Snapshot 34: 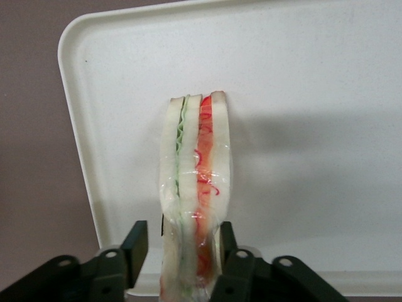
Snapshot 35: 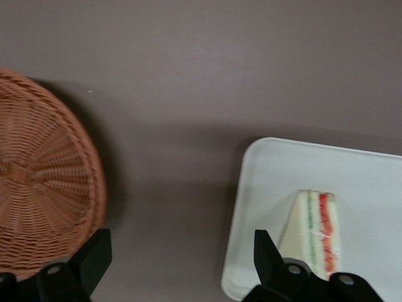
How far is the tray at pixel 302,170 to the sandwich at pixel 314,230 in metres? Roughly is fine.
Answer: 0.08 m
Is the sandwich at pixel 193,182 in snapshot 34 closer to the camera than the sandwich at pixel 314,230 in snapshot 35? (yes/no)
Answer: yes
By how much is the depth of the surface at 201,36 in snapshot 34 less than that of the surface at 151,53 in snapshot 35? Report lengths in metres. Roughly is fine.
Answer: 0.13 m
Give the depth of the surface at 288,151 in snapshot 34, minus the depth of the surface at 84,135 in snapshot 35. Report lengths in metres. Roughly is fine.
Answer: -0.08 m
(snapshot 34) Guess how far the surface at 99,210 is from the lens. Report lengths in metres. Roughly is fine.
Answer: 0.24 m
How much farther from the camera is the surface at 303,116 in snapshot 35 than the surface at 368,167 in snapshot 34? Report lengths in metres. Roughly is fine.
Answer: 0.12 m
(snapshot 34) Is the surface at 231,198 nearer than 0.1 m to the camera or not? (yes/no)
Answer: no
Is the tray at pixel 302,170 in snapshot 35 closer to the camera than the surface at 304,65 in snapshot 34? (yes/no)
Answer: no
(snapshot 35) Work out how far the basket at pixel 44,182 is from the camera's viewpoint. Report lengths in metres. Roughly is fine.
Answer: 0.36 m
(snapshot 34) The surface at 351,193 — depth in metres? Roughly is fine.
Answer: 0.22 m
